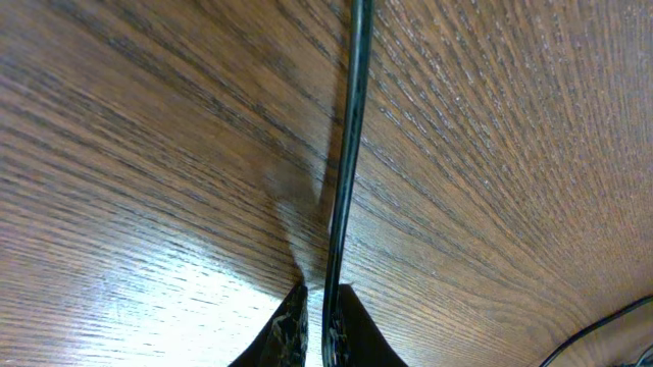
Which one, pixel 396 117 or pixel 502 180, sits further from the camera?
pixel 502 180

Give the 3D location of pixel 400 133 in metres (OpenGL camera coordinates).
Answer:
(0.016, 0.011, -0.073)

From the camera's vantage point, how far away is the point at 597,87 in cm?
8.7

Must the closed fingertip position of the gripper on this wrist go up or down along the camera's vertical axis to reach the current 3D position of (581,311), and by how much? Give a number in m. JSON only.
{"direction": "down", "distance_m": 0.053}

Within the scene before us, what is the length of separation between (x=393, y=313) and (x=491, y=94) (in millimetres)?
87

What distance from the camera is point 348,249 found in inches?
3.63

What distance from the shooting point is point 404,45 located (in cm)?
6.1

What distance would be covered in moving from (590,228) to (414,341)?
0.09 metres

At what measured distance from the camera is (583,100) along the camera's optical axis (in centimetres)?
8.8

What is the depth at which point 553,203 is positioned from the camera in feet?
0.38

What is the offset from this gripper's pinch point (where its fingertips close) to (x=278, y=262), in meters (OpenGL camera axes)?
(-0.012, 0.013, 0.010)

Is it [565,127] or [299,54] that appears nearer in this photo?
[299,54]

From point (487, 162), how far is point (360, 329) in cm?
5.6

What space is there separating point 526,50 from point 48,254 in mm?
105

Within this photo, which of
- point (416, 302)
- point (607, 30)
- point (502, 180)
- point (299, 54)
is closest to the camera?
point (299, 54)

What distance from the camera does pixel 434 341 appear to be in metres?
0.16

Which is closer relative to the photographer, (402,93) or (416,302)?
(402,93)

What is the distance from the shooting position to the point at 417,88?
0.222ft

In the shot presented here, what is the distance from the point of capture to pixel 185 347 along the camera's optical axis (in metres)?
0.09

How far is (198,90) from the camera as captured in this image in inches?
2.10

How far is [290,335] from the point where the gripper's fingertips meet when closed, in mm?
31

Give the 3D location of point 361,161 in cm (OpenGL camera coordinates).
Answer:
(0.8, 0.5, -7.4)

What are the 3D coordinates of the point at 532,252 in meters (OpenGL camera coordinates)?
(0.085, -0.028, -0.136)

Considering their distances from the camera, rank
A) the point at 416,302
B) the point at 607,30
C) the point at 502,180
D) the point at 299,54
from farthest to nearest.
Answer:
the point at 416,302 > the point at 502,180 > the point at 607,30 > the point at 299,54

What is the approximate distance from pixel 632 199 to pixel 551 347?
0.574 ft

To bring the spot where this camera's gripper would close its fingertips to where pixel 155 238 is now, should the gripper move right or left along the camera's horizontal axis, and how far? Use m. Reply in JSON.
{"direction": "left", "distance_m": 0.034}

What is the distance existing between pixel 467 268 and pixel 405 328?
0.04 meters
